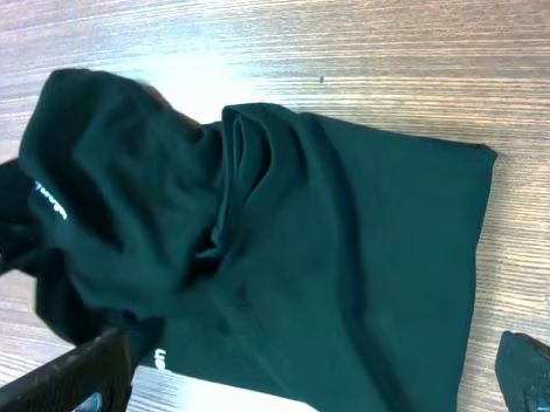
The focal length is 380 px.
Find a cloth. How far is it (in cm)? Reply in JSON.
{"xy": [260, 234], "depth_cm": 28.2}
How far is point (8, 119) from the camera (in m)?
0.374
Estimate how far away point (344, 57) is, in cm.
27.2
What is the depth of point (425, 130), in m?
0.257
